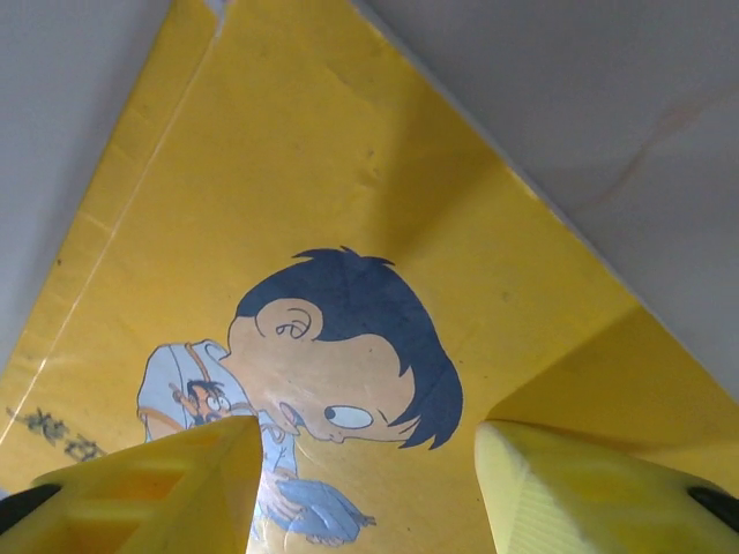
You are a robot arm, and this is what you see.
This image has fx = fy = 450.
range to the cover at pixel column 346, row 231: 8.5 cm.
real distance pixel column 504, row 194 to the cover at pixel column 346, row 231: 2.9 cm.
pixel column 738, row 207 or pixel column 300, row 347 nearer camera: Pixel column 738, row 207.
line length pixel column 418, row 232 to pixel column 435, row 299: 1.3 cm.
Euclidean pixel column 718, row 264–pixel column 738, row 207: 1.0 cm.
